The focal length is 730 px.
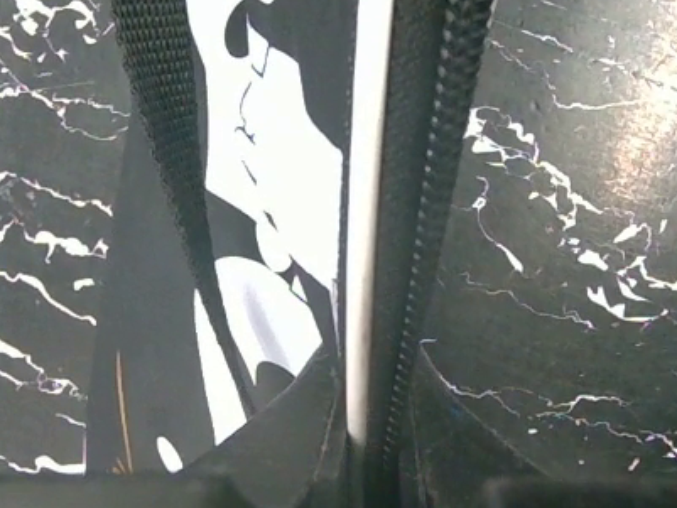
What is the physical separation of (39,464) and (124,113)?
0.203 meters

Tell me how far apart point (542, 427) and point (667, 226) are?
117mm

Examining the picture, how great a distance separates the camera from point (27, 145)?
37.7cm

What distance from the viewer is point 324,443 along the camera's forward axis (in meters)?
0.088

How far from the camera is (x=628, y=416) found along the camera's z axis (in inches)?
14.03

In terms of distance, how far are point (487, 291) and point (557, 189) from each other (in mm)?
59

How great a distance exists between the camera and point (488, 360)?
0.362 m

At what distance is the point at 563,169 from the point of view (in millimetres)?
336

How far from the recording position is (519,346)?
358mm

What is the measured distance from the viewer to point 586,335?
0.351 meters

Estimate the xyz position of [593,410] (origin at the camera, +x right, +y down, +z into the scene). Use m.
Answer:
(0.128, 0.079, 0.359)

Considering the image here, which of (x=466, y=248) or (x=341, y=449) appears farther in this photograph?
(x=466, y=248)

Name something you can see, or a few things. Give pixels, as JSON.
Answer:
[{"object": "bag", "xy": [257, 100]}]

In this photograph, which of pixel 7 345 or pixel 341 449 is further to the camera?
pixel 7 345

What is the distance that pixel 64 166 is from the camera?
0.376 metres

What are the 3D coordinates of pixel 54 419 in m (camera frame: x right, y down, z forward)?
(-0.154, 0.091, 0.409)

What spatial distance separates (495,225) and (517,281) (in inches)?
1.16

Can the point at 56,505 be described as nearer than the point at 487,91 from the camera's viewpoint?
Yes
